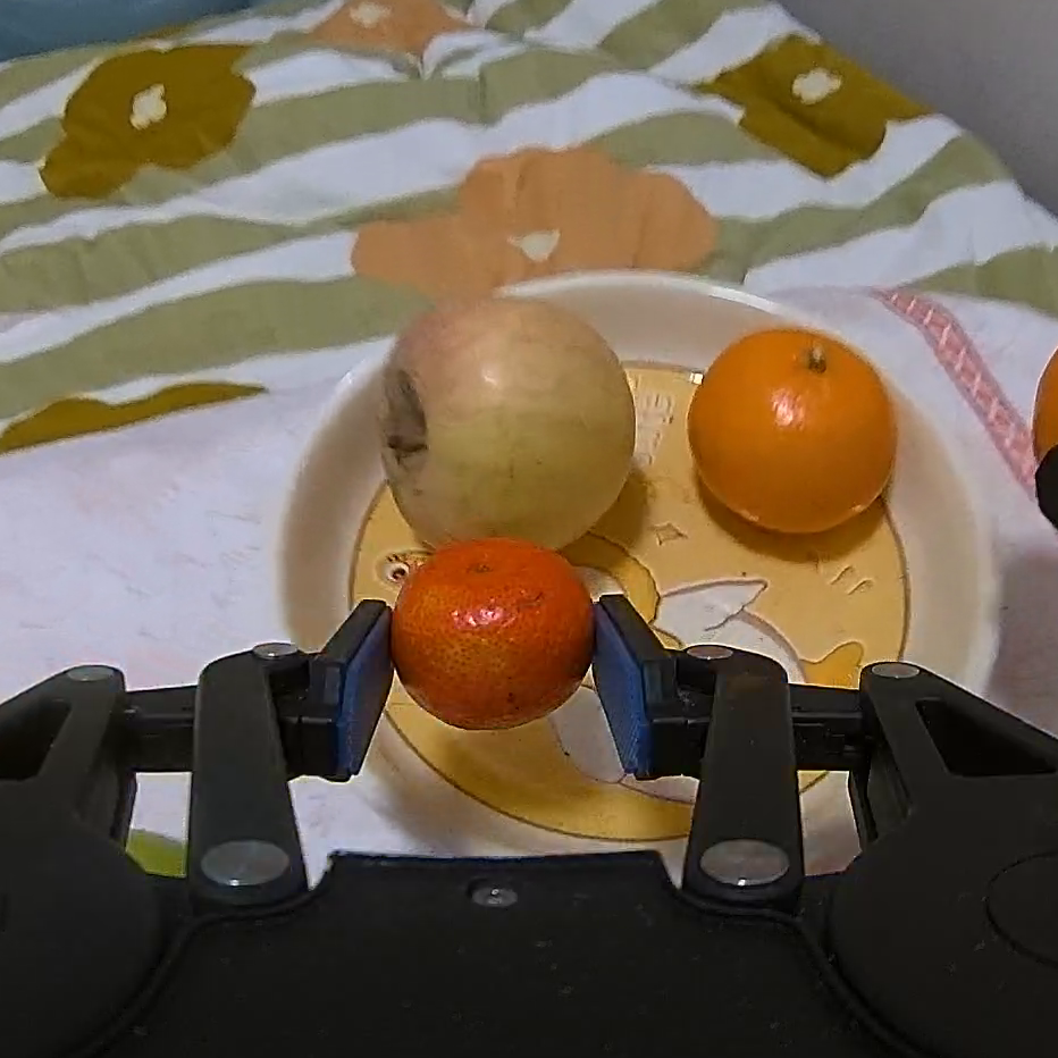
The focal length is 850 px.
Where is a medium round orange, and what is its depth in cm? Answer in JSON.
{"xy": [794, 428], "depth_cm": 21.6}
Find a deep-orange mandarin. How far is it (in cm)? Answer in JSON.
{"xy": [493, 632], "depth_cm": 13.9}
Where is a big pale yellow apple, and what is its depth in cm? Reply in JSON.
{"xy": [510, 422], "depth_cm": 20.2}
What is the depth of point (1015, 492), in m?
0.251
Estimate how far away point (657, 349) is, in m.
0.288
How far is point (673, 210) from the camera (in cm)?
65.0
